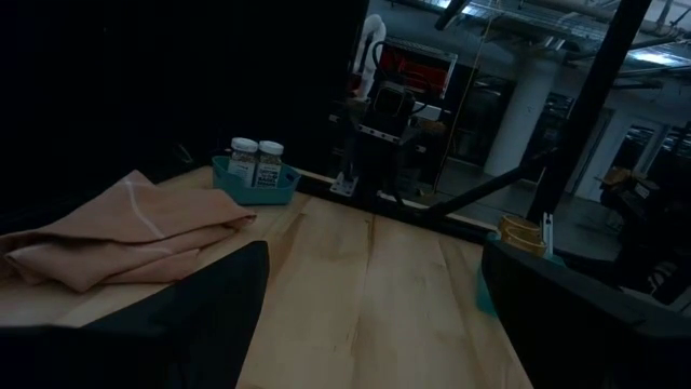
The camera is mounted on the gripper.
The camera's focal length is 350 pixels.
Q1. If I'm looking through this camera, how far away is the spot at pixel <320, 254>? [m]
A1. approx. 0.529 m

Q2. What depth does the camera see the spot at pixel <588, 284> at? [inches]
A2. approx. 2.9 in

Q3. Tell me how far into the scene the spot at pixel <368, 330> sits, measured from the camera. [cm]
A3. approx. 39.3 cm

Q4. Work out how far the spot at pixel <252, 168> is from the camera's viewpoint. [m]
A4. approx. 0.617 m

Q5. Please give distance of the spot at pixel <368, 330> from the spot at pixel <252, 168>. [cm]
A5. approx. 35.7 cm

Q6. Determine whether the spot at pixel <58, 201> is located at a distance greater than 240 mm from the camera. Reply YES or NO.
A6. YES

